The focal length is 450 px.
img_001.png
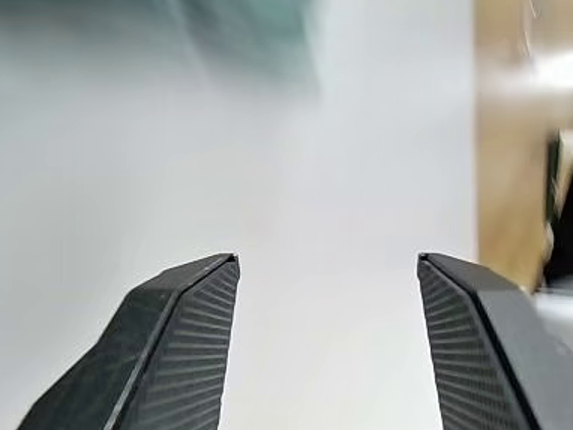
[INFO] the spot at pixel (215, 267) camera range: 92 millimeters
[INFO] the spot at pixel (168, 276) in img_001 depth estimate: 84 millimeters
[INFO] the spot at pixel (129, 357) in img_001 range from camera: 64 millimeters
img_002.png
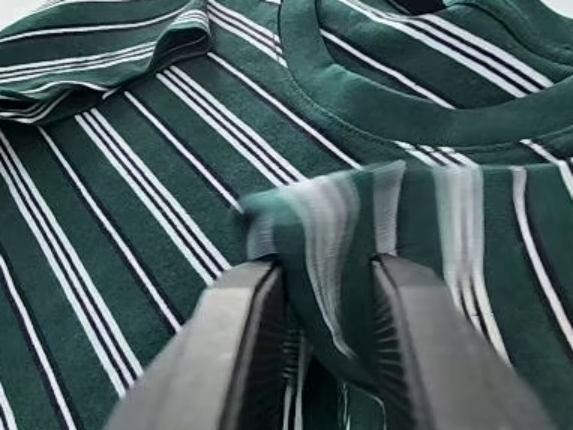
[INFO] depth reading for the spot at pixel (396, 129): 149 millimeters
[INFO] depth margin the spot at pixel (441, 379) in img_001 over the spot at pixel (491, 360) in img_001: 26 millimeters
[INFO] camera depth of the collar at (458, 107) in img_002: 145 millimeters
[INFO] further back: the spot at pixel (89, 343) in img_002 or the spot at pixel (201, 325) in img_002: The spot at pixel (89, 343) in img_002
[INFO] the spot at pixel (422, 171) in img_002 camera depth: 111 millimeters
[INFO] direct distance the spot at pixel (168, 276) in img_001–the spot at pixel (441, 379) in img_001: 55 millimeters
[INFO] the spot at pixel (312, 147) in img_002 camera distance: 158 millimeters
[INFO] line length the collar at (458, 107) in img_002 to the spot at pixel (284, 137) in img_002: 60 millimeters
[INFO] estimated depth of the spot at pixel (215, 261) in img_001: 96 millimeters
